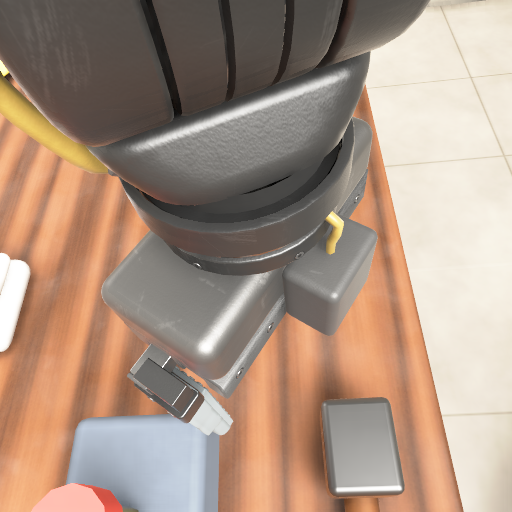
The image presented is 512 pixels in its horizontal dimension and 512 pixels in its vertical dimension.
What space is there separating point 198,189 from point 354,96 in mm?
44

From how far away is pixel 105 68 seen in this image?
0.060 meters

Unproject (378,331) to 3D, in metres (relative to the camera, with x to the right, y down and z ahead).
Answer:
(0.117, 0.072, 0.412)

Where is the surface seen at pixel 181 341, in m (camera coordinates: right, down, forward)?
(-0.022, 0.025, 0.128)

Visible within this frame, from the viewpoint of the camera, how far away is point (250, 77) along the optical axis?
0.076m

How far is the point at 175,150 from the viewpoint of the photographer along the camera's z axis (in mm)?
97

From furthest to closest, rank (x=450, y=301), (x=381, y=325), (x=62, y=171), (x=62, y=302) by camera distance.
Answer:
(x=450, y=301), (x=62, y=171), (x=62, y=302), (x=381, y=325)

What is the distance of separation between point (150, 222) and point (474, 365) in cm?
117.6

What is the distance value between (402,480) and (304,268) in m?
0.226

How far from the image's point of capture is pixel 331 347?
1.341 ft

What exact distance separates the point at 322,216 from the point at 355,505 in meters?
0.288

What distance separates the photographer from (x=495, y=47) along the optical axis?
66.93 inches

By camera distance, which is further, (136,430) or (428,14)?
(428,14)

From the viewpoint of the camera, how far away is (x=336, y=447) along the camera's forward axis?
0.306 m

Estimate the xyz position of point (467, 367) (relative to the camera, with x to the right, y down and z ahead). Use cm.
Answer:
(53.7, 28.3, 109.8)

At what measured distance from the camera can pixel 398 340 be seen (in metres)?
0.405

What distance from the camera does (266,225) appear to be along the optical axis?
0.108 metres

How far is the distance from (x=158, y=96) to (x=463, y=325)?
124.3 centimetres

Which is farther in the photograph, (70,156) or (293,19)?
(70,156)

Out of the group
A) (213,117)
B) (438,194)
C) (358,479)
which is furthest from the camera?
(438,194)

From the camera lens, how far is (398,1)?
0.233 ft

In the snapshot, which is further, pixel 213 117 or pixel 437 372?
pixel 437 372

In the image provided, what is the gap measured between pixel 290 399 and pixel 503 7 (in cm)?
211.2
